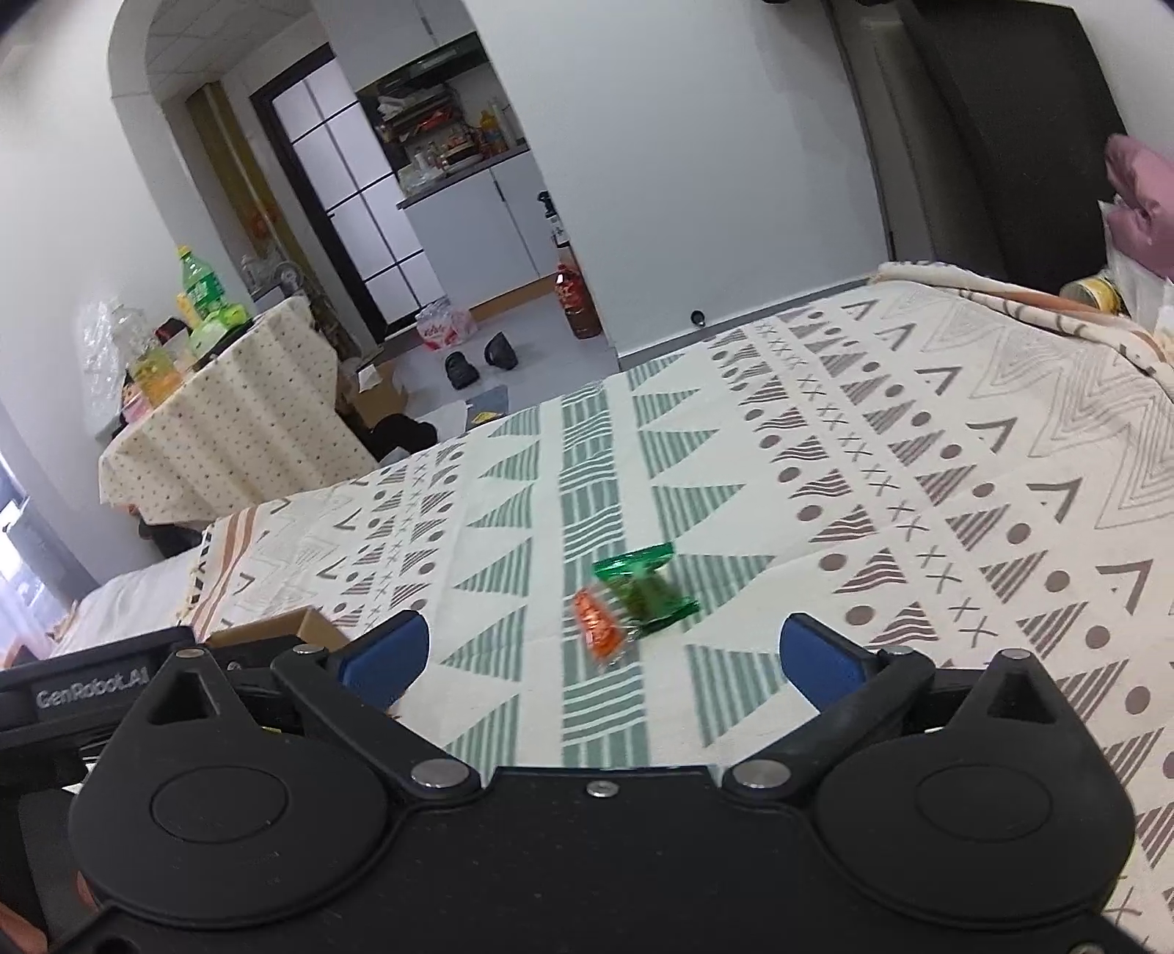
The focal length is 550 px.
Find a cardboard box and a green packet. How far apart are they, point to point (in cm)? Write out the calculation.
Cardboard box: pixel (307, 624), depth ≈ 31.1 cm
Green packet: pixel (654, 604), depth ≈ 33.1 cm
Gap across the image ≈ 22.4 cm
Depth gap = 33.1 - 31.1 = 2.0 cm
Distance = √(gap across the image² + depth gap²) = √(22.4² + 2.0²) = 22.5 cm
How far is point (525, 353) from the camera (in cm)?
208.3
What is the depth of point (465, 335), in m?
2.488
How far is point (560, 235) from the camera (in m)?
1.648
